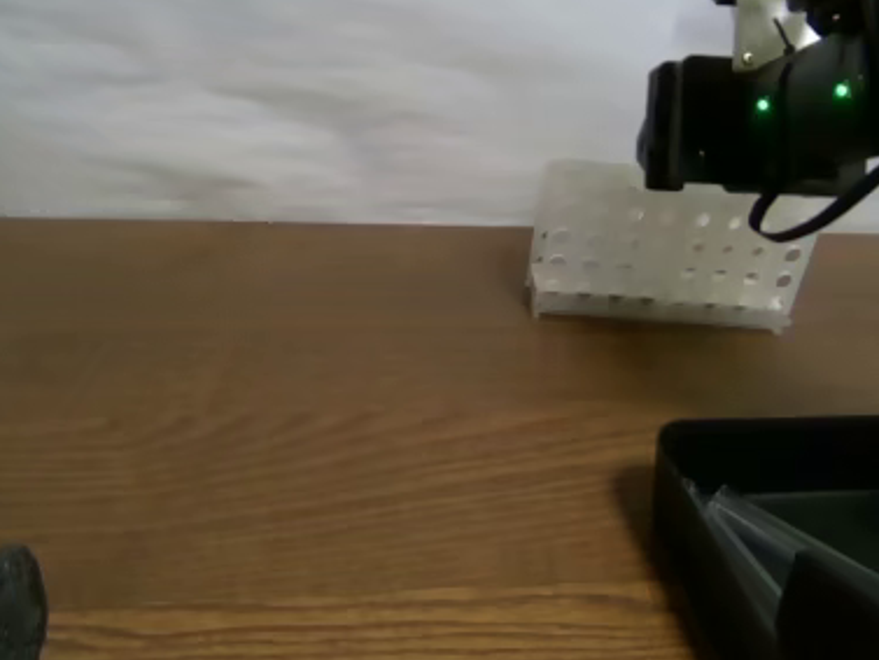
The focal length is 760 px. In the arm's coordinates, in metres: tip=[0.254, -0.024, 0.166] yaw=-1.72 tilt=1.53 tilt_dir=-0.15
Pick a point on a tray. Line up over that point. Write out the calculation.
Tray: at (728, 467)
Spot straight below the gripper: below the image
Gap right in the image ~ 0.162 m
Gap up in the image ~ 0.227 m
Image right, in the arm's axes = (cos(yaw), sin(yaw)) = (cos(-1.72), sin(-1.72)) = (-0.149, -0.989)
Image up, in the arm's axes = (-sin(yaw), cos(yaw)) = (0.989, -0.149)
Move = gap right * image right + gap up * image up = 0.162 * (-0.149, -0.989) + 0.227 * (0.989, -0.149) = (0.200, -0.194) m
Target = tip + move = (0.254, -0.024) + (0.200, -0.194) = (0.454, -0.218) m
Distance to move = sqrt(0.200**2 + (-0.194)**2) = 0.279 m
Already lined up (within 0.02 m)? 0.279 >= 0.02, so no
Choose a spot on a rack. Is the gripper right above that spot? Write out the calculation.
Rack: at (656, 267)
Spot straight below the gripper: below the image
Gap right in the image ~ 0.165 m
Gap up in the image ~ 0.399 m
Image right, in the arm's axes = (cos(yaw), sin(yaw)) = (cos(-1.72), sin(-1.72)) = (-0.149, -0.989)
Image up, in the arm's axes = (-sin(yaw), cos(yaw)) = (0.989, -0.149)
Move = gap right * image right + gap up * image up = 0.165 * (-0.149, -0.989) + 0.399 * (0.989, -0.149) = (0.370, -0.223) m
Target = tip + move = (0.254, -0.024) + (0.370, -0.223) = (0.624, -0.247) m
Distance to move = sqrt(0.370**2 + (-0.223)**2) = 0.432 m
Lined up (within 0.02 m)? 0.432 >= 0.02, so no
